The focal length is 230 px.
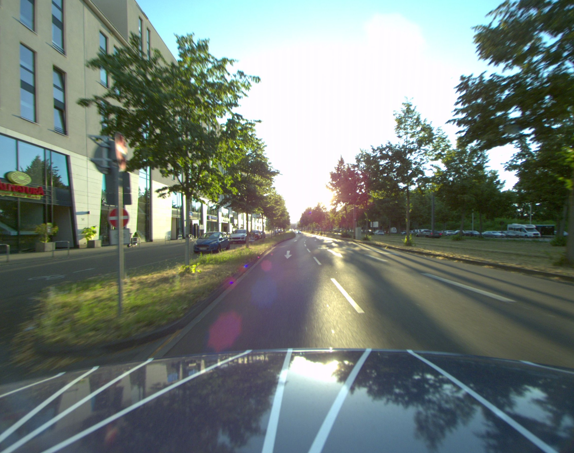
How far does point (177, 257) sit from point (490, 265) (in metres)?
15.7

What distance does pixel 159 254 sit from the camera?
1593cm

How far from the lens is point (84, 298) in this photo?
214 inches

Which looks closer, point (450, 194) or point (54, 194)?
point (54, 194)

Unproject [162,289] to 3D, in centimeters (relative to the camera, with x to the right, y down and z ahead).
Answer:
(-326, 167, 613)

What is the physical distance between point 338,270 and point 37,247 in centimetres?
1877

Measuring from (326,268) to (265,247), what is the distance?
10096mm

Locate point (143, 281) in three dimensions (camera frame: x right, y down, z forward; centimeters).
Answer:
(-441, 170, 718)

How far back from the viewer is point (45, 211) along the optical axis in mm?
15749

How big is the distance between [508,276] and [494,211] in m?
37.0

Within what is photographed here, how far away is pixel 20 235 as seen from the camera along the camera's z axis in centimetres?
1434

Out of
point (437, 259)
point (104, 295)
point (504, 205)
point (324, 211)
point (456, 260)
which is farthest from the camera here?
point (324, 211)

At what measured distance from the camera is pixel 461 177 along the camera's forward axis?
25.2 metres

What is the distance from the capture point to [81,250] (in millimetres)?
17876

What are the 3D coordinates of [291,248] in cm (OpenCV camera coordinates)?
(42, 197, 2023)

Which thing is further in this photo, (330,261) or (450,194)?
(450,194)

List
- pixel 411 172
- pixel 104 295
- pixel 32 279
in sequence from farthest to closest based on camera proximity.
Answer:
1. pixel 411 172
2. pixel 32 279
3. pixel 104 295

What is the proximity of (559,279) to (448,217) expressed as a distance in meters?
45.3

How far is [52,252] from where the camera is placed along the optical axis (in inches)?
603

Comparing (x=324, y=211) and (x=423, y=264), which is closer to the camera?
(x=423, y=264)

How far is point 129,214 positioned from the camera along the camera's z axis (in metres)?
23.5

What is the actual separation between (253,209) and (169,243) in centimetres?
1465

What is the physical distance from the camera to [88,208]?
1880 centimetres
